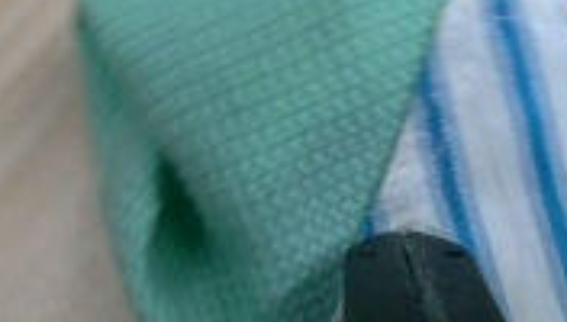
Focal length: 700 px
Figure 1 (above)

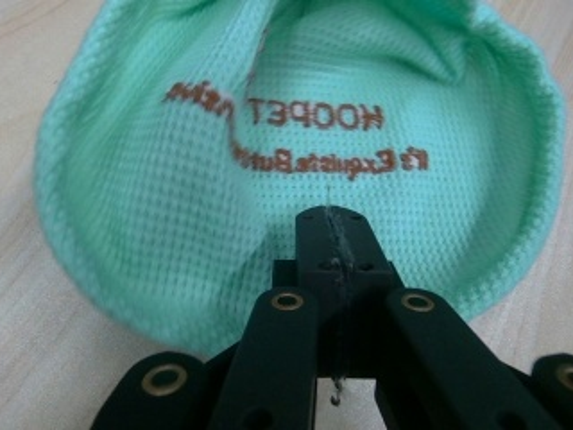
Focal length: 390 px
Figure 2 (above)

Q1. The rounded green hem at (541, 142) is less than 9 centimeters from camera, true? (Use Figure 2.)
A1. no

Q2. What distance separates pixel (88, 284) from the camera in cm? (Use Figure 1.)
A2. approx. 12.2 centimeters

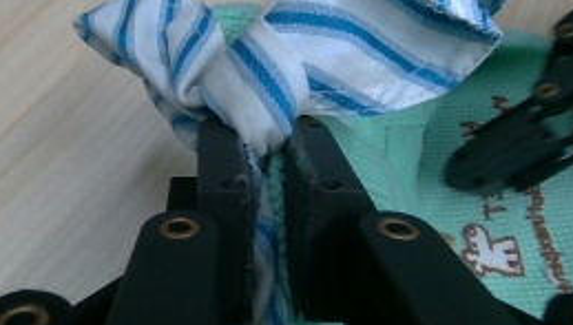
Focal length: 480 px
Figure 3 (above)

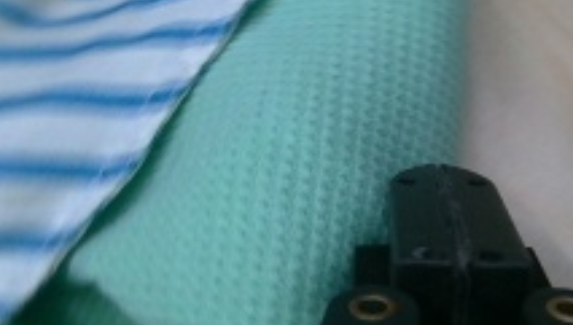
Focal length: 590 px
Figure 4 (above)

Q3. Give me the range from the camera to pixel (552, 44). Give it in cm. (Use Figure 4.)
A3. approx. 13.6 centimeters

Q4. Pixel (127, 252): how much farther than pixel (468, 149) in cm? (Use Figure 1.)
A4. approx. 3.1 centimeters

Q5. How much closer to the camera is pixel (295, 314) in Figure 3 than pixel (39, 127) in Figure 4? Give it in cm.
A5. 5.2 centimeters

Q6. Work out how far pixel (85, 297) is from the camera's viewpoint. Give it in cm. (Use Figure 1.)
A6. approx. 12.1 centimeters

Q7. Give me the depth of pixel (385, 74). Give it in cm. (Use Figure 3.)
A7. approx. 11.3 centimeters

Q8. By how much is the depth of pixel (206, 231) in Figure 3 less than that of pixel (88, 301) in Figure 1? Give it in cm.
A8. 4.9 centimeters

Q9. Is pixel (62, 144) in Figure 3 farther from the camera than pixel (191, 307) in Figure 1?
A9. yes

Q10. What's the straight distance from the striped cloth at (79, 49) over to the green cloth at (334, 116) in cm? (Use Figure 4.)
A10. approx. 8.4 centimeters

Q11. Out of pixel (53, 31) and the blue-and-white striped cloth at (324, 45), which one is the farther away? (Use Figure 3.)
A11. pixel (53, 31)

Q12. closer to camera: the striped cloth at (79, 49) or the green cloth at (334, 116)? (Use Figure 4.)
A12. the green cloth

